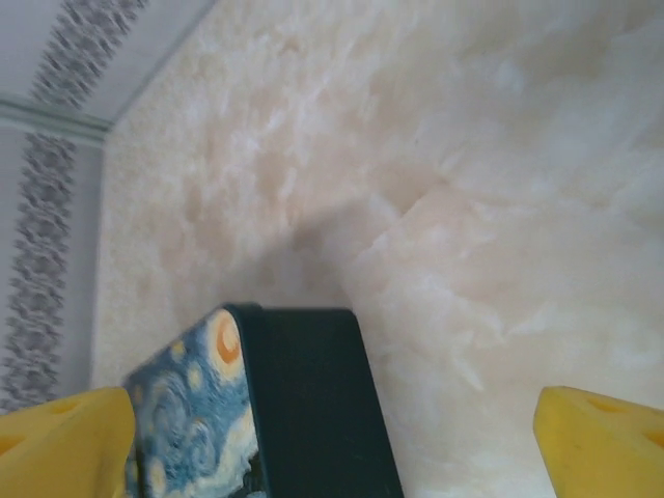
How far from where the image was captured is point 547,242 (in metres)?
0.160

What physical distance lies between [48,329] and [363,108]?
0.655 meters

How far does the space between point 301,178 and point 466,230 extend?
130mm

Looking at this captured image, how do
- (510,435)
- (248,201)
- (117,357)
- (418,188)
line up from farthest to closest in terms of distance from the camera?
(117,357) → (248,201) → (418,188) → (510,435)

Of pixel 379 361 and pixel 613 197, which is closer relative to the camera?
pixel 613 197

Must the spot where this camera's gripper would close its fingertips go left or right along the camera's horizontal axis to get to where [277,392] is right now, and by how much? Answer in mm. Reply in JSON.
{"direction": "left", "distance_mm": 24}

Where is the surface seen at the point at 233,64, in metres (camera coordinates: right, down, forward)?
(-0.089, -0.170, 0.366)

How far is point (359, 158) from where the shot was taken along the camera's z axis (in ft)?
0.787

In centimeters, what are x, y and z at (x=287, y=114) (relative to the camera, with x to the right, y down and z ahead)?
(-3.2, -10.1, 29.8)

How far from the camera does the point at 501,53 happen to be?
18.0 cm

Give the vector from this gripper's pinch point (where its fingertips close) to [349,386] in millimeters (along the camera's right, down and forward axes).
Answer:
(8, 31, 109)

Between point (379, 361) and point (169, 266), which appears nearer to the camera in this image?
point (379, 361)

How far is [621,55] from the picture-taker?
146 millimetres

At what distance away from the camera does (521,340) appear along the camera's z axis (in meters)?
0.164

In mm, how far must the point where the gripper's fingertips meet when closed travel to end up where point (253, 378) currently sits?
86

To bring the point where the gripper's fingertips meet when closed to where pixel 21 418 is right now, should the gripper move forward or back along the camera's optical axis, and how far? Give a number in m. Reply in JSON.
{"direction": "back", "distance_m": 0.018}

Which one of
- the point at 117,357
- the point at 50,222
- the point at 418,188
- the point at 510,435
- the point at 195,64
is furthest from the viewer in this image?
the point at 50,222

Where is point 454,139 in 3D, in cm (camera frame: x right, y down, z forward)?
(5.9, -5.4, 19.4)

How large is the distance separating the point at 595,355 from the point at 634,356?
0.46 inches

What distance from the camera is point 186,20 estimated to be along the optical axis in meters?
0.462

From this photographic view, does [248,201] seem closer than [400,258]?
No

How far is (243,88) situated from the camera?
349 mm

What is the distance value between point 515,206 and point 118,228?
56.5cm

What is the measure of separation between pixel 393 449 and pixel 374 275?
3.51 inches

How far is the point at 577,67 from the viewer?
15.7 centimetres

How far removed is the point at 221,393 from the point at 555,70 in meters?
0.197

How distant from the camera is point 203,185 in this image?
1.278 ft
